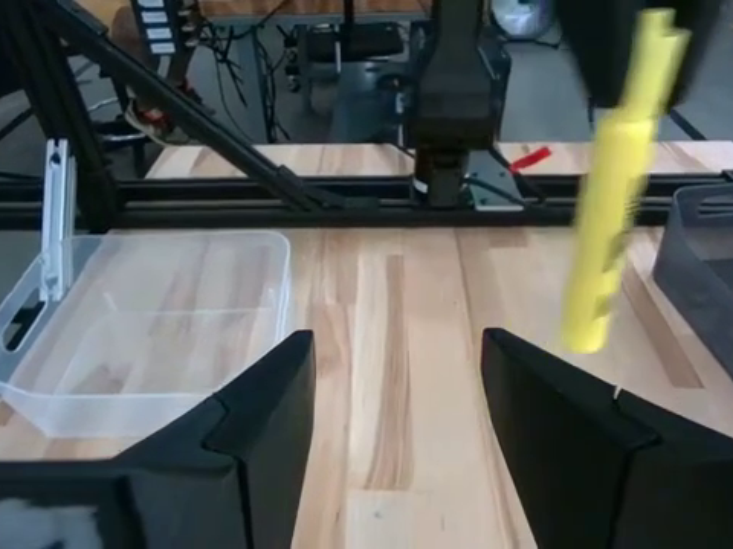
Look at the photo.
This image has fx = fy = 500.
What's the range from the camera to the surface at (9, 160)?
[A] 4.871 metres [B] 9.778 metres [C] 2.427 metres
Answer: [C]
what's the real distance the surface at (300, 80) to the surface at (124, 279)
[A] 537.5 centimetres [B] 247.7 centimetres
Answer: [B]
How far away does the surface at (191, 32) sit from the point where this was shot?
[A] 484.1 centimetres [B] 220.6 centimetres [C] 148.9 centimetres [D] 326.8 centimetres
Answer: [C]
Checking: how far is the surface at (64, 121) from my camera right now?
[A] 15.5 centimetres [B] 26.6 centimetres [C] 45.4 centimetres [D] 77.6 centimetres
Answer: [C]
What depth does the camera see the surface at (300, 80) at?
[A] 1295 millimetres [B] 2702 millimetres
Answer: [B]
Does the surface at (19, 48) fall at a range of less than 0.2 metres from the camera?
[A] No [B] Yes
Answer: [A]
